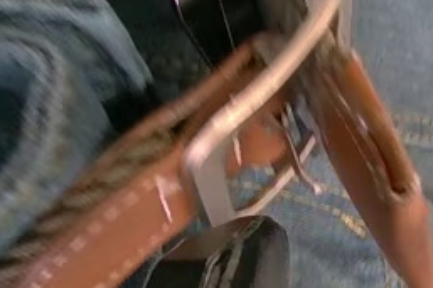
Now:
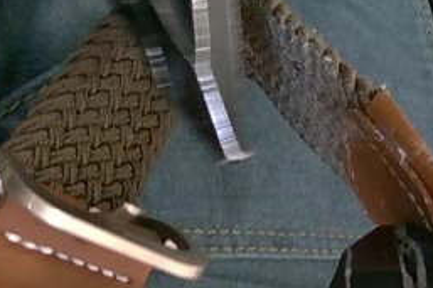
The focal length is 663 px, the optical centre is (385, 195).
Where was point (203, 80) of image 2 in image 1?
moved
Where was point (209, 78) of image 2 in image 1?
moved
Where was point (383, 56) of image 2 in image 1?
out of view
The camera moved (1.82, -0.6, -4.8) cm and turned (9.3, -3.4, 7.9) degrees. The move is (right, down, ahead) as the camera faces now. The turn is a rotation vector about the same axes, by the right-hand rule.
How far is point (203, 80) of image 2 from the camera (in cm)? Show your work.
In image 1: it moved, so can't triangulate
Depth by eye ≈ 9.5 cm
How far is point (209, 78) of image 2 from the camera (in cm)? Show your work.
In image 1: it moved, so can't triangulate
Depth by eye ≈ 9.4 cm
